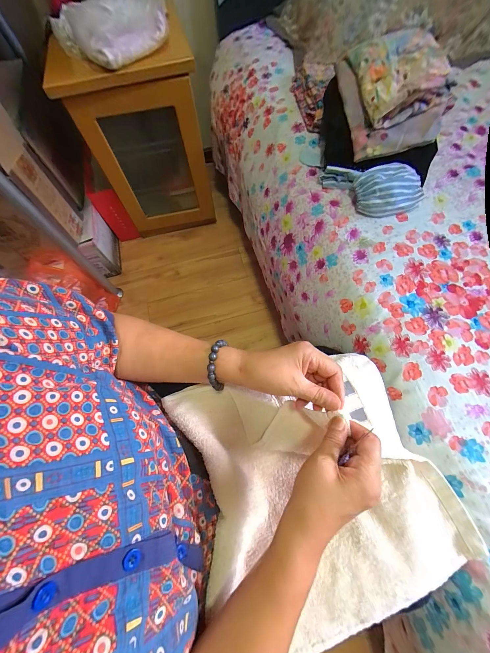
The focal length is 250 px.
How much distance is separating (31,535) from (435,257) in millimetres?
634

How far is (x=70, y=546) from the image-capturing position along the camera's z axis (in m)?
0.172

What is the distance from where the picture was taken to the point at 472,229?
475 millimetres

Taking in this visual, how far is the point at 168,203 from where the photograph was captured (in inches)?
39.63

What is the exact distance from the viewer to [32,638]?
0.469 feet

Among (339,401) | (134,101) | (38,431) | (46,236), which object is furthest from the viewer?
(46,236)

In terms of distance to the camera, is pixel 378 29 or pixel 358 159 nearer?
pixel 358 159

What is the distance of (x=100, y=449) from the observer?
0.197m

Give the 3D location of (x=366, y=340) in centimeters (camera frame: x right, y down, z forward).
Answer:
(21.7, 2.6, 44.5)

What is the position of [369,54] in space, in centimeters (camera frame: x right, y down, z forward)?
(23.7, -51.7, 47.2)

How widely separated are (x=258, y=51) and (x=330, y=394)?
0.939 meters

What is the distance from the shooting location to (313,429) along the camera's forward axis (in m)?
0.339

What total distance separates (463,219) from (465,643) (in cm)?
65.7

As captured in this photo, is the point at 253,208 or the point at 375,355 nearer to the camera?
the point at 375,355

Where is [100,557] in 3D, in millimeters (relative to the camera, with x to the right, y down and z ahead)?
(-104, 166, 178)

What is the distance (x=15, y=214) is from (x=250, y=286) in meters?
0.771

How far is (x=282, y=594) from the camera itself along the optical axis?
207 mm

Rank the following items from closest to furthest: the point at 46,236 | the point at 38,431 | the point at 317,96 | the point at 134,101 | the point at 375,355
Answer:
the point at 38,431, the point at 375,355, the point at 317,96, the point at 134,101, the point at 46,236

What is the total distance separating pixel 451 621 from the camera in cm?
33.7

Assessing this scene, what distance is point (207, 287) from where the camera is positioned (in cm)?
103.4

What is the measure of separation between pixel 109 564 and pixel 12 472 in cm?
9.6

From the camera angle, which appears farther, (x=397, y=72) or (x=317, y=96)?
(x=317, y=96)

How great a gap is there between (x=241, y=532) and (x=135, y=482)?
16.9cm
